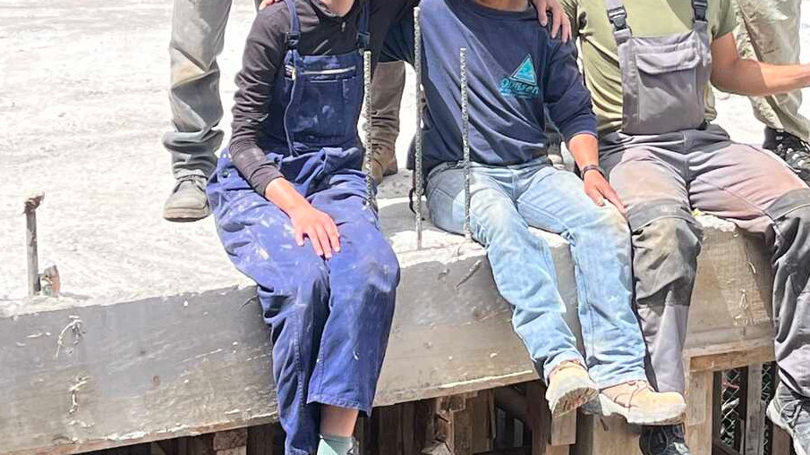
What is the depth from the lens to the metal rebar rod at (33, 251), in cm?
403.5
